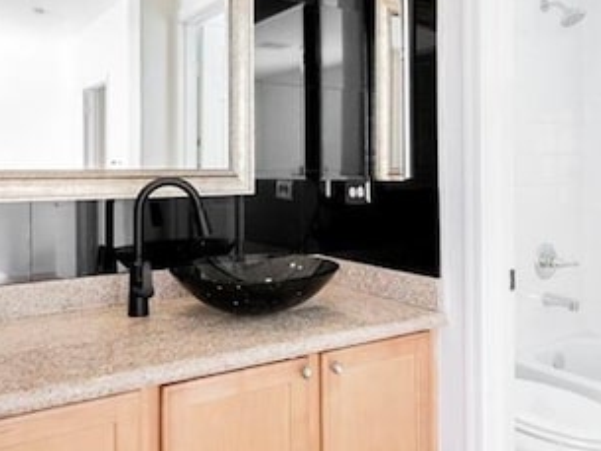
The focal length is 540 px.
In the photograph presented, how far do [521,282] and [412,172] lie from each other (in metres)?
1.29

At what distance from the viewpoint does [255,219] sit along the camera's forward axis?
198 cm

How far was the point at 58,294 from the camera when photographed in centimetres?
154

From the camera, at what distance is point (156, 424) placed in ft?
3.83

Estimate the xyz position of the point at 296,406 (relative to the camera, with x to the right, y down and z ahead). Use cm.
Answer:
(-2, 44, 138)

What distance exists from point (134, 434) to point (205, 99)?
1.12 meters

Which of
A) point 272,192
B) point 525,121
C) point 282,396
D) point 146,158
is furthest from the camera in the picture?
point 525,121

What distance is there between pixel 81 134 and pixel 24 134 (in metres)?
0.16

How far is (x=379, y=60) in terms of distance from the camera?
6.09 ft

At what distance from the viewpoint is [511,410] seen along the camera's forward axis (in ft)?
5.31

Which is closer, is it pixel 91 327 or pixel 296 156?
pixel 91 327

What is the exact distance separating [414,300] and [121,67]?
3.84 feet

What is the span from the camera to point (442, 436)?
1686 millimetres

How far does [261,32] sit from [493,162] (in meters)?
0.94

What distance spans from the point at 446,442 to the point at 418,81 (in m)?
1.07

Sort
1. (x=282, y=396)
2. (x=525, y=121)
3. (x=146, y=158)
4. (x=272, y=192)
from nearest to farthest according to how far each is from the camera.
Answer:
(x=282, y=396) → (x=146, y=158) → (x=272, y=192) → (x=525, y=121)

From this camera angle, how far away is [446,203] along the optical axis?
5.34 feet

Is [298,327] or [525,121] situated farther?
[525,121]

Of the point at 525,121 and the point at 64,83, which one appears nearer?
the point at 64,83

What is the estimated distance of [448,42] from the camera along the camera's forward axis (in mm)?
1585

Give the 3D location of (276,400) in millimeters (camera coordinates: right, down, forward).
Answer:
(-67, 418, 1343)

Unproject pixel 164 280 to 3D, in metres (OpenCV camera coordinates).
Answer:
(-0.46, 0.18, 1.75)

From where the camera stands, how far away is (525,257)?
9.07 ft
